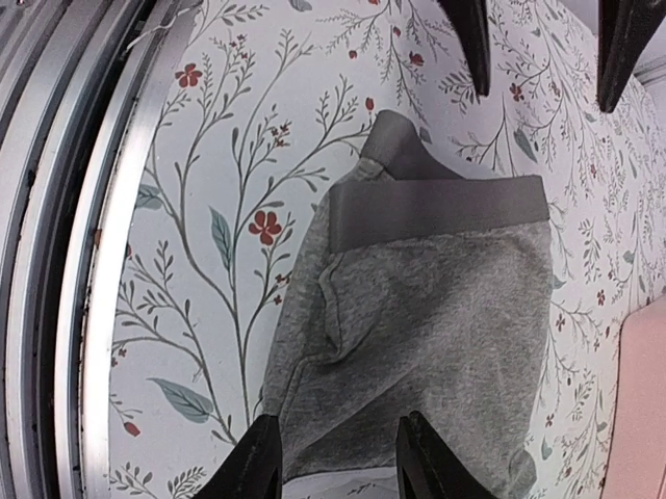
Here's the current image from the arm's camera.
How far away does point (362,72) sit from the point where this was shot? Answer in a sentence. In this image, the depth of point (362,72) is roughly 20.0 cm.
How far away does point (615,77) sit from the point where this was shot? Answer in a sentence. In this image, the depth of point (615,77) is roughly 9.7 cm.
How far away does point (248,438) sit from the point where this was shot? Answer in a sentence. In this image, the depth of point (248,438) is roughly 7.7 cm.
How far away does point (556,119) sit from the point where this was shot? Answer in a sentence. In this image, the depth of point (556,119) is roughly 27.3 cm.
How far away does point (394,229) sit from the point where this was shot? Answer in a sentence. In this image, the depth of point (394,229) is roughly 17.9 cm.
